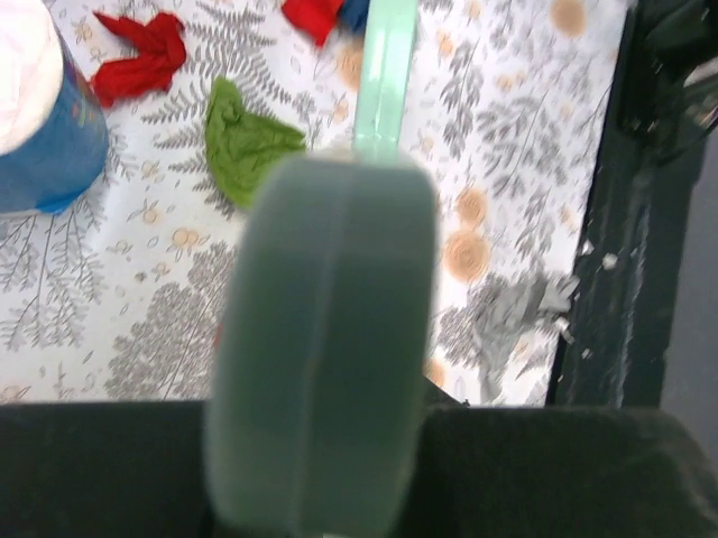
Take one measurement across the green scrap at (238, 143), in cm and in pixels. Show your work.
Real size ≈ 5.4 cm
Endpoints: (214, 178), (259, 115)
Size in the image = √((259 − 214)² + (178 − 115)²) = 77 px
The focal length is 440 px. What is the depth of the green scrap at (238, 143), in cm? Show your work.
Distance = focal length × real size ÷ size in the image = 440 × 5.4 ÷ 77 = 30.9 cm
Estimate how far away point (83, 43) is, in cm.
29.1
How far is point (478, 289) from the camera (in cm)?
36.8
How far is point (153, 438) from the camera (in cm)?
3.3
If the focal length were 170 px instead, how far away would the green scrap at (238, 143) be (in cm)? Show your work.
Distance = focal length × real size ÷ size in the image = 170 × 5.4 ÷ 77 = 11.9 cm
